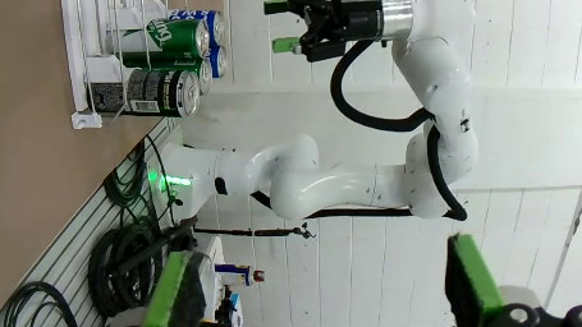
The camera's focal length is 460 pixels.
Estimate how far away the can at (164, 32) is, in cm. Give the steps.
Real size ≈ 4.3 cm
Opposite edges: (164, 19), (164, 53)
Apparent size = 53 - 19 = 34 px
Depth = focal length · real size / apparent size = 460 · 4.3 / 34 = 58.2 cm
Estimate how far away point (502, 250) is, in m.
2.606
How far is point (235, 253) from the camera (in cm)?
266.2
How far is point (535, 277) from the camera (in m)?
2.681
